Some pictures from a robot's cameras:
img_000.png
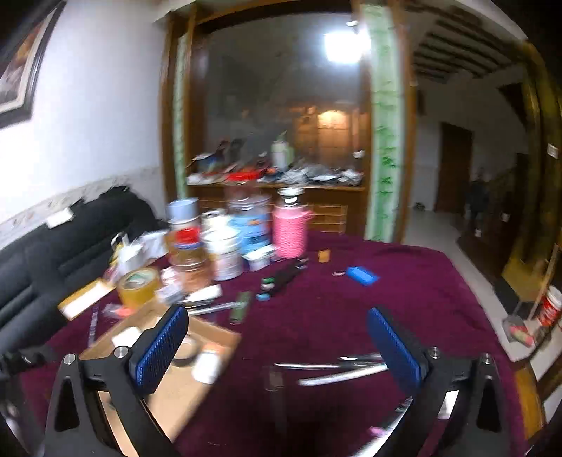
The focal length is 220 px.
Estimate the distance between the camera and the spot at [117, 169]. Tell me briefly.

About 1.23 metres.

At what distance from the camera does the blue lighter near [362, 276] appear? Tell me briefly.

Roughly 0.46 metres from the viewpoint.

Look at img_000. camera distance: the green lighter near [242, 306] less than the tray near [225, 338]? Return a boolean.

False

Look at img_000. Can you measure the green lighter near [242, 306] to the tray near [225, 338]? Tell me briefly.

Somewhere around 0.09 metres.

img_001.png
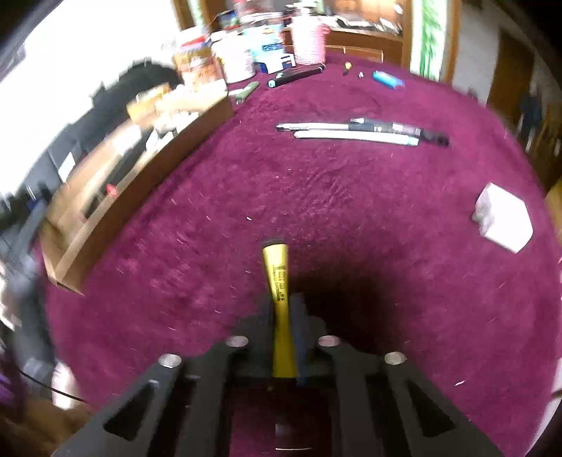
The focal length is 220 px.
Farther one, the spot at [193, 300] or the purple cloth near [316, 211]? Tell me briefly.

The purple cloth near [316, 211] is further away.

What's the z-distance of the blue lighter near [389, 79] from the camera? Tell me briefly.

That's 0.31 metres.

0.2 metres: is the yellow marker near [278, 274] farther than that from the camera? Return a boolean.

False

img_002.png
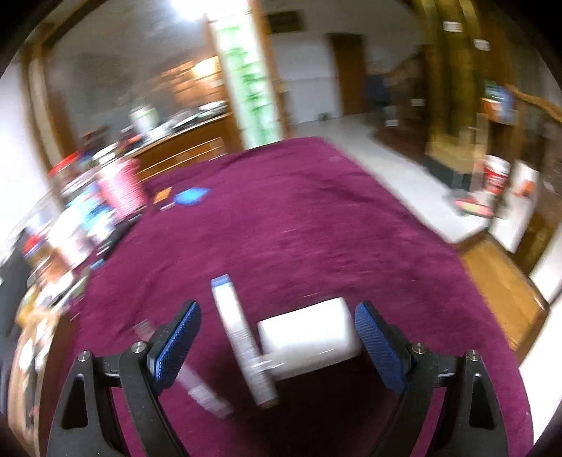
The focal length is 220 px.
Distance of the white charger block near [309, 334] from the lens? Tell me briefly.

0.14 metres from the camera.

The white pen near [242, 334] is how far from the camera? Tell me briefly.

I'd say 0.18 metres.

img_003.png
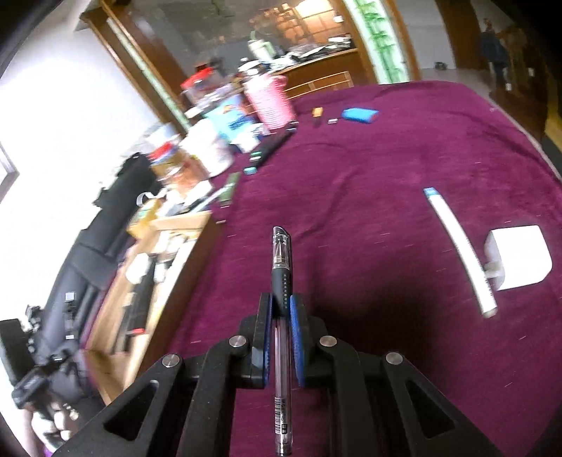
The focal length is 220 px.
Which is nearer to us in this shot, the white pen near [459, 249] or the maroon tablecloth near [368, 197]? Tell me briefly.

The white pen is the nearer one.

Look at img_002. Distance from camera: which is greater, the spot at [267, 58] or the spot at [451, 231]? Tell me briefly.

Farther: the spot at [451, 231]

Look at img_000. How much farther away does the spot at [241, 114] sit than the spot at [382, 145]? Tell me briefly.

0.18 metres behind.

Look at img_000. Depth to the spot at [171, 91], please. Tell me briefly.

About 1.27 metres from the camera.

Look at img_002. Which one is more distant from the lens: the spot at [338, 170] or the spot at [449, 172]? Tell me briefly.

The farther one is the spot at [449, 172].

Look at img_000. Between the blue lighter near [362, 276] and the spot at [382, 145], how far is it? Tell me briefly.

My estimate is 1.06 metres.

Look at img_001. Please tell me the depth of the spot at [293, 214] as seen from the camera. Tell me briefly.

It's about 0.17 metres away.

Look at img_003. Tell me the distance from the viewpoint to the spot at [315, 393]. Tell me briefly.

The spot at [315, 393] sits about 0.13 metres away.

